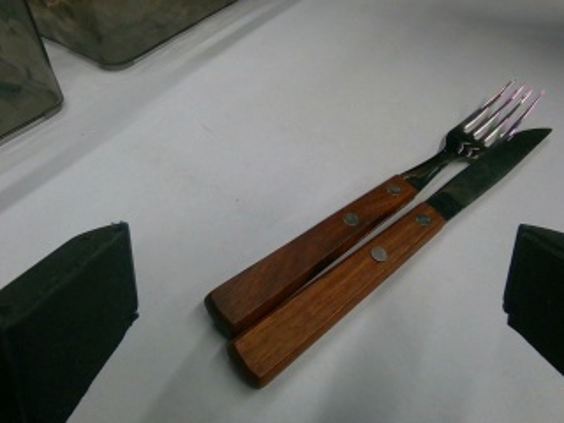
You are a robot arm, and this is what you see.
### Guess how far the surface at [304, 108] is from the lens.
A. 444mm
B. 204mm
B

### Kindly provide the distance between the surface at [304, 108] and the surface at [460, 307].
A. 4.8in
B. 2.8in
A

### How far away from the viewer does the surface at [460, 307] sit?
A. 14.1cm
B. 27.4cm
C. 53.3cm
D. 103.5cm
A

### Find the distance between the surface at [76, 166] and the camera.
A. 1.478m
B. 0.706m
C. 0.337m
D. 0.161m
D

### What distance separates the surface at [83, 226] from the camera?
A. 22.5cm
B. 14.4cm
B

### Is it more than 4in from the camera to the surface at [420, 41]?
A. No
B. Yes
B

